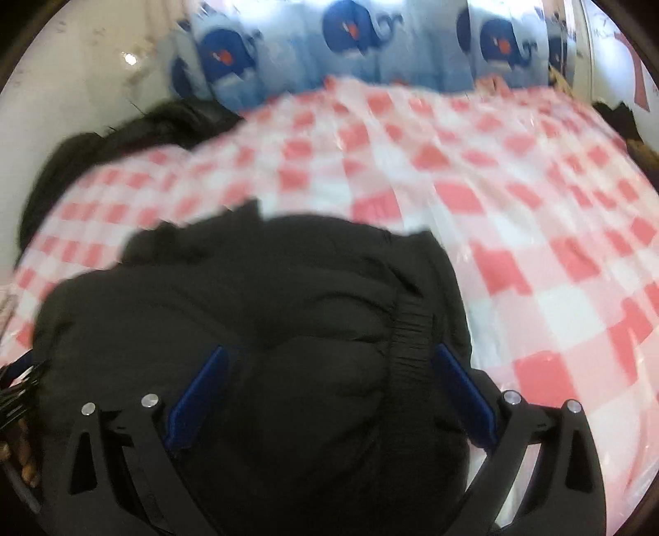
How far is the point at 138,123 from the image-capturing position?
526 millimetres

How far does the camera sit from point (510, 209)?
0.242m

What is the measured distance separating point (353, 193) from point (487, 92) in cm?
85.4

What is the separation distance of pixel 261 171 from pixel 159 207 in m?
0.262

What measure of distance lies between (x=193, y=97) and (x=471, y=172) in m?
0.901

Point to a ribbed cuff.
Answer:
(410, 334)

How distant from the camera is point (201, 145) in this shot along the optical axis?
59.8 centimetres

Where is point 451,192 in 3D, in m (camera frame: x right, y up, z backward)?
(0.155, 0.104, -0.283)

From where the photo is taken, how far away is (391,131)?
415 mm

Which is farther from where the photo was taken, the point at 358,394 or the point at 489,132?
the point at 489,132

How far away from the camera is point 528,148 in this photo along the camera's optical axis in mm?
315

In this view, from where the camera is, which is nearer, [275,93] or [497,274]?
[497,274]

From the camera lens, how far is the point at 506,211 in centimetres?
24.1

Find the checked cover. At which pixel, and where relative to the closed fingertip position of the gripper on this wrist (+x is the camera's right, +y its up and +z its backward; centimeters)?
(536,231), offset (23.4, 8.6, -8.3)

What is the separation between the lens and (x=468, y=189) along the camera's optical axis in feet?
0.918

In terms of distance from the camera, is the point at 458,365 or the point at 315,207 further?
the point at 315,207

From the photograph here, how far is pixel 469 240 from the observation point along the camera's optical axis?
226mm

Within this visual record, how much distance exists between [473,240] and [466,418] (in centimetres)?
19.7

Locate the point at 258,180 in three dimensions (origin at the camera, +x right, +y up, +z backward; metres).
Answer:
(-0.126, 0.168, -0.417)
